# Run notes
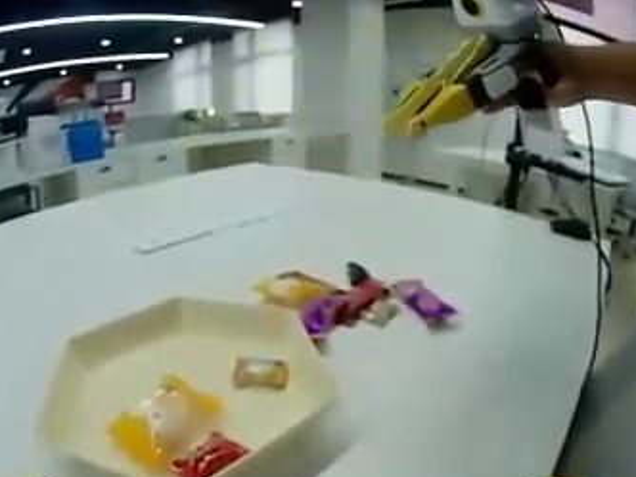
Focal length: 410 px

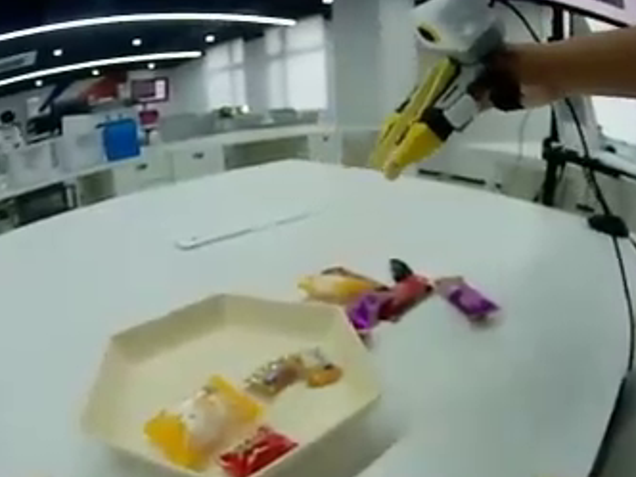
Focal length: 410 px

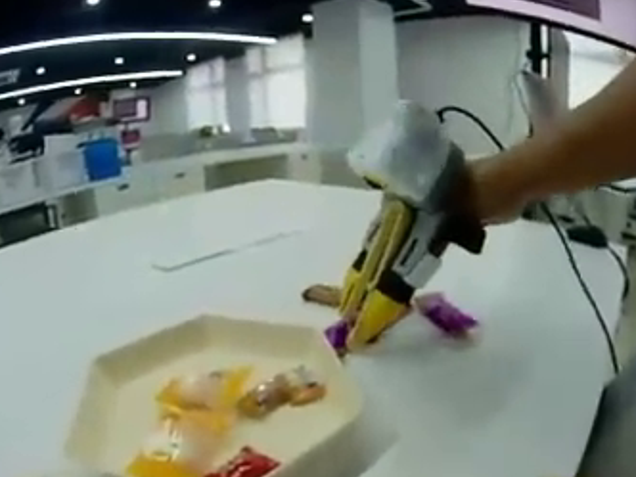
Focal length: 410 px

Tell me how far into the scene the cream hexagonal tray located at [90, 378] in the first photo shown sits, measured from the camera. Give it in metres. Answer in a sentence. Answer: I'd say 0.28 m.
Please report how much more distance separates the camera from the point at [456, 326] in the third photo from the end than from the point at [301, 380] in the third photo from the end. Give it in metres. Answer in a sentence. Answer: That's about 0.11 m.
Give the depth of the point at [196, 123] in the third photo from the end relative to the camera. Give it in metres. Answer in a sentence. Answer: The camera is 4.45 m from the point at [196, 123] in the third photo from the end.
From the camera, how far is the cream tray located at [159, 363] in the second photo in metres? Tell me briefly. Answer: About 0.31 m from the camera.
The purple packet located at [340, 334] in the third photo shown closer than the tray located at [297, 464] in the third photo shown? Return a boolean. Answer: False
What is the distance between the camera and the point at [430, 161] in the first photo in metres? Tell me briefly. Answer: Approximately 4.92 m.
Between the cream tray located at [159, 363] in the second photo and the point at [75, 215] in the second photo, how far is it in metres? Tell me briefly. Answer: ~0.81 m
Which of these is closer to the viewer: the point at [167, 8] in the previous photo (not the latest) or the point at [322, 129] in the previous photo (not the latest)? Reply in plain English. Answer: Looks like the point at [322, 129] in the previous photo (not the latest).
